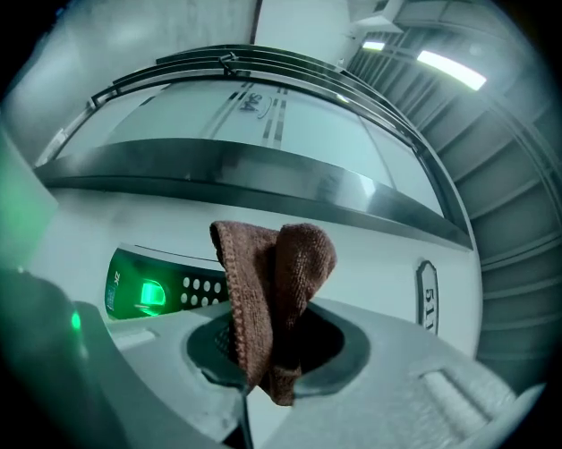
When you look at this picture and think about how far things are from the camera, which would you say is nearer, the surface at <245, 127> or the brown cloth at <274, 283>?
brown cloth at <274, 283>
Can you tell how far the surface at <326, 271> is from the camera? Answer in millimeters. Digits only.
78
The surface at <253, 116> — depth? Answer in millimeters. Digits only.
355
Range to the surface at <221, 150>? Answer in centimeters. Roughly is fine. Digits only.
15
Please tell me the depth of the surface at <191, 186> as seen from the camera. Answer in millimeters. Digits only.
133
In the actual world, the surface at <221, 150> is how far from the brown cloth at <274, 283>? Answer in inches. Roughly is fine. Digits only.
7
